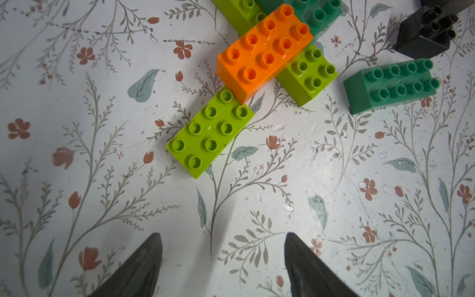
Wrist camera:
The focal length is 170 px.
**Question:** With the lime green lego brick @ (198, 143) as the fixed target, is the orange brick @ (251, 62) moved down or up in the image?
A. down
B. up
**Answer:** A

**Question:** From the orange brick @ (251, 62), is the gripper toward the left or right edge of the image?
A. right
B. left
**Answer:** B

**Question:** What's the sideways direction that gets the gripper in line with the lime green lego brick @ (198, 143)?
A. left
B. right
**Answer:** A

